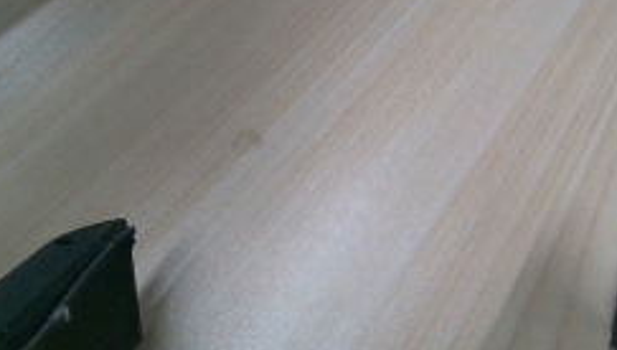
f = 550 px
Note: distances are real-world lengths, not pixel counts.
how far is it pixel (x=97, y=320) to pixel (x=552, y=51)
11.7 centimetres
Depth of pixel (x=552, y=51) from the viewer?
13.3 centimetres
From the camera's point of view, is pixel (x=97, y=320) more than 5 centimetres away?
yes
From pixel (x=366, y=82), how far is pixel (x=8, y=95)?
8.2 centimetres
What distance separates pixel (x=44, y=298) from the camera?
6.6 centimetres
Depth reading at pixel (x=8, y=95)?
12.8 centimetres
